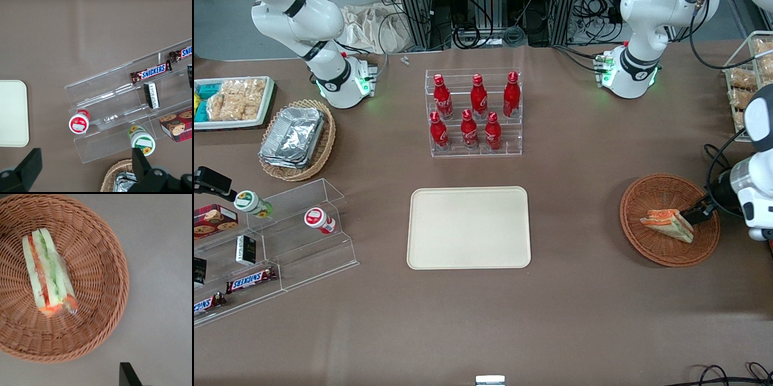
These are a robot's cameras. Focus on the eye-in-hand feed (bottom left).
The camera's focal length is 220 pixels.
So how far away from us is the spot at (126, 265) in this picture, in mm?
The depth is 354 mm.
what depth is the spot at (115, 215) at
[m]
0.384 m, roughly.
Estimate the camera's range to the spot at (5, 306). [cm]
I'd say 40.8 cm.
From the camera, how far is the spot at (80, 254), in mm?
Approximately 387 mm.
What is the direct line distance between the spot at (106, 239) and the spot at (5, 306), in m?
approx 0.230 m
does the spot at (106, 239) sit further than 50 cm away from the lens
No.
